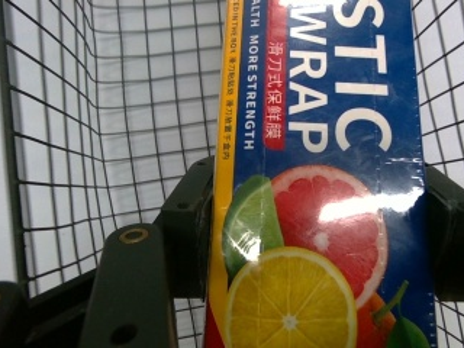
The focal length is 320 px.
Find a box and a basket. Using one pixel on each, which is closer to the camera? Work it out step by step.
Box: at (321, 283), depth ≈ 7.5 cm
Basket: at (110, 61), depth ≈ 16.7 cm
Depths: 7.5 < 16.7
Closer: box
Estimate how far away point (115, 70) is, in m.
0.167
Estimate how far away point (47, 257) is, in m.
0.159
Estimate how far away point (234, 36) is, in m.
0.089
